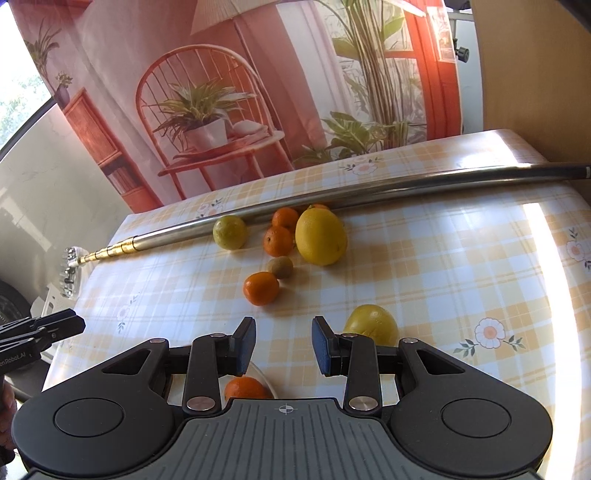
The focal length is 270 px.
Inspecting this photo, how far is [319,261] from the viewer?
0.286m

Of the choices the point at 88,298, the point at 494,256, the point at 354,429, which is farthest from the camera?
the point at 88,298

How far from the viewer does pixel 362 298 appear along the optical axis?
265 millimetres

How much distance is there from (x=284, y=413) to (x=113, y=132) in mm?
1015

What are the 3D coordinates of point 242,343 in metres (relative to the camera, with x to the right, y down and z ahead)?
(-0.016, 0.033, 0.104)

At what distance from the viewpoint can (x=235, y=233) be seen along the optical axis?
0.358m

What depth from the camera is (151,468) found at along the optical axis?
36mm

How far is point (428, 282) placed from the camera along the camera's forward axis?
246mm

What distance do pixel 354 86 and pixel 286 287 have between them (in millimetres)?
551

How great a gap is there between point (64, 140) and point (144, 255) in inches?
39.72

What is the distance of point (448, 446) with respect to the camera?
0.039 meters

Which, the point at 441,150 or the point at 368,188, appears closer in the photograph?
the point at 368,188

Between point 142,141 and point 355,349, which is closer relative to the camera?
point 355,349

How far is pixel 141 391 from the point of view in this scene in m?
0.057

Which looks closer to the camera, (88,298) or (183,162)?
(88,298)

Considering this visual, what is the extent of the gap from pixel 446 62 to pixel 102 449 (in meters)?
0.770

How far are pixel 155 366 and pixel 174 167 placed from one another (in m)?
0.918

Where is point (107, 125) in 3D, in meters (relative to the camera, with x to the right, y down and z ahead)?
(-0.601, -0.455, 0.723)

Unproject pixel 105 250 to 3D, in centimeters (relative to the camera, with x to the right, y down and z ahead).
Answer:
(-38.9, -1.9, 51.4)

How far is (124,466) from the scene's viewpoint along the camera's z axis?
3.4cm

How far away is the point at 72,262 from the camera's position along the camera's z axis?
0.578m

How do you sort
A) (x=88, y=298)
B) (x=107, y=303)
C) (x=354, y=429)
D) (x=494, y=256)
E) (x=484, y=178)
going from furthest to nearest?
(x=88, y=298) > (x=107, y=303) > (x=484, y=178) > (x=494, y=256) > (x=354, y=429)

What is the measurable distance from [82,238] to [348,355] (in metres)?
1.501
